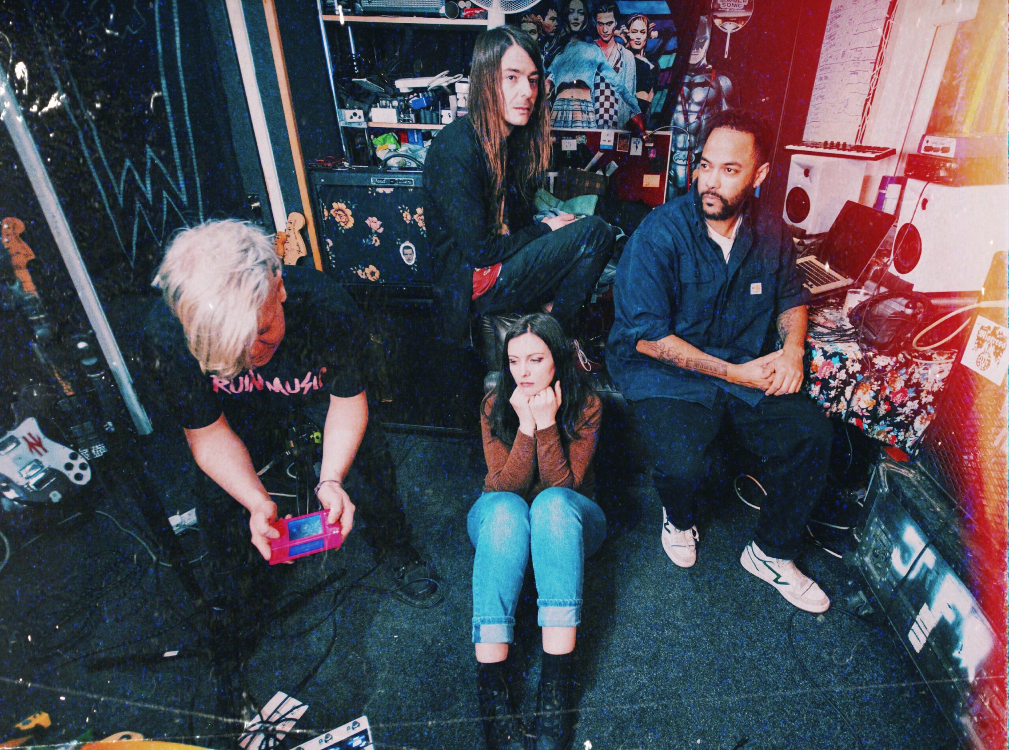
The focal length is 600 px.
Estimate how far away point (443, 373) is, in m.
2.004
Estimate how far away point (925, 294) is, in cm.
152.9
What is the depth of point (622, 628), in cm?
149.9
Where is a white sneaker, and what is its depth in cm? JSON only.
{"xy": [785, 579], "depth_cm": 156.5}
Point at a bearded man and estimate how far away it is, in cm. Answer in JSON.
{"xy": [723, 356], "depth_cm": 161.7}
